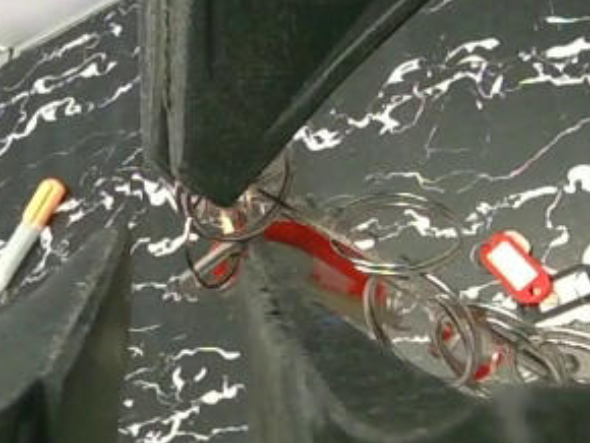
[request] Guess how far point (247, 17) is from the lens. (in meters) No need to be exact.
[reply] 0.12 meters
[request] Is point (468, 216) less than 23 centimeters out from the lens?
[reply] No
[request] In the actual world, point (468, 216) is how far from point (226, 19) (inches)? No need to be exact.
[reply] 16 inches
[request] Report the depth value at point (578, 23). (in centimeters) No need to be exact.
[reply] 52 centimeters
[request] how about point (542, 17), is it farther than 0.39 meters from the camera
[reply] Yes
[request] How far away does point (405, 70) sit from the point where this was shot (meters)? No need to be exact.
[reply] 0.57 meters
